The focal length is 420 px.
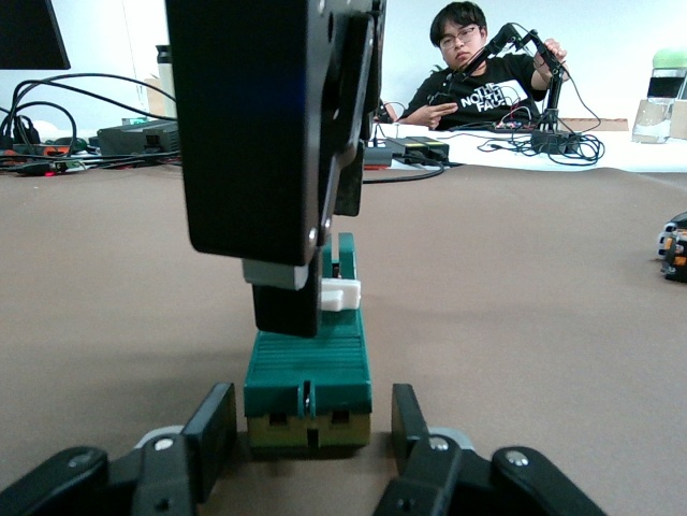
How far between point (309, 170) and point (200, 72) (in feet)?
0.10

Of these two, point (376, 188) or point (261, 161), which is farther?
point (376, 188)

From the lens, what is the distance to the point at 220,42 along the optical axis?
86mm

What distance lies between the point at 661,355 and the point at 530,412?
0.09m

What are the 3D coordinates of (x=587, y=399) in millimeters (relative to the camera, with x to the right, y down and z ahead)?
(102, 57, 174)

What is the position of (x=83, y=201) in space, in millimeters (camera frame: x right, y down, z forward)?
(-306, -71, 479)

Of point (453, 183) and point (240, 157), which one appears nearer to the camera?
point (240, 157)

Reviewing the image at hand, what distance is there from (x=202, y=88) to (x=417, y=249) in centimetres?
26.3

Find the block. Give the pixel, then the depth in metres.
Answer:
[309,376], 0.143 metres

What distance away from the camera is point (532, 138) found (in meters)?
0.91

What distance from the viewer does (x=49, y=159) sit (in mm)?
633

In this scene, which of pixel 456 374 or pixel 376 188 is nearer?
pixel 456 374

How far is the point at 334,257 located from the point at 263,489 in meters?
0.20

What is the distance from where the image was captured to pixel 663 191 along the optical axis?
521 mm

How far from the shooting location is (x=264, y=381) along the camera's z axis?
141mm

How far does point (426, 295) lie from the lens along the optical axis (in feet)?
0.86

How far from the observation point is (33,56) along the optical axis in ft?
2.33

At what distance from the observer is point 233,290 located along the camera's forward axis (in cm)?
26.9
